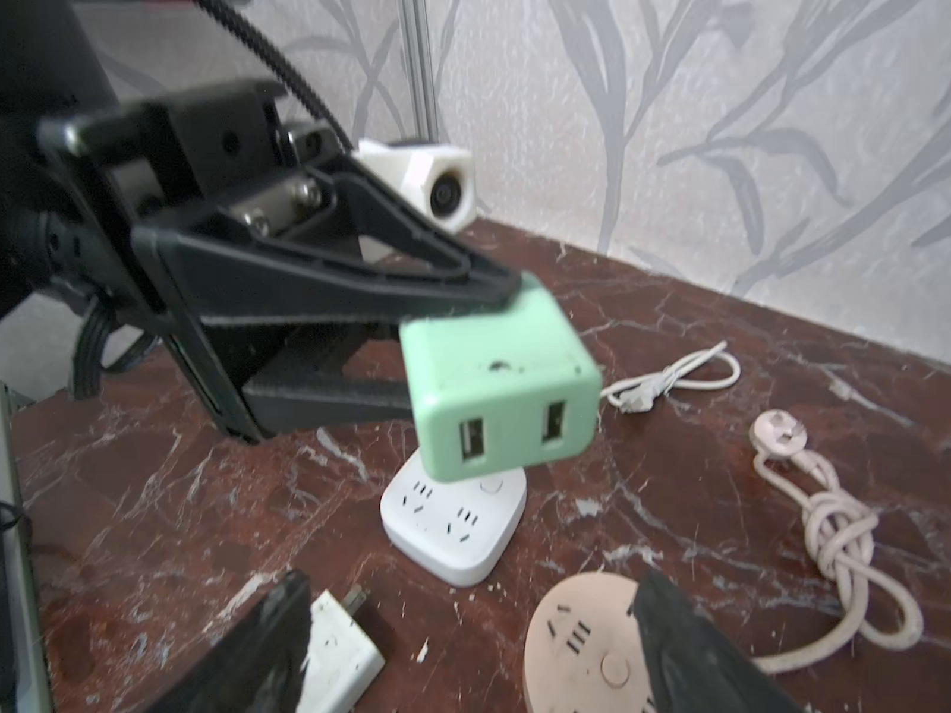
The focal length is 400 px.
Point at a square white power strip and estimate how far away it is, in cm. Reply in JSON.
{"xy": [449, 523], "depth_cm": 29.5}
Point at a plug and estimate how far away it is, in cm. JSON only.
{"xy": [777, 434], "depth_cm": 33.4}
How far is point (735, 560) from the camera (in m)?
0.292
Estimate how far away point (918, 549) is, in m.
0.289
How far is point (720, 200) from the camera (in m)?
0.520
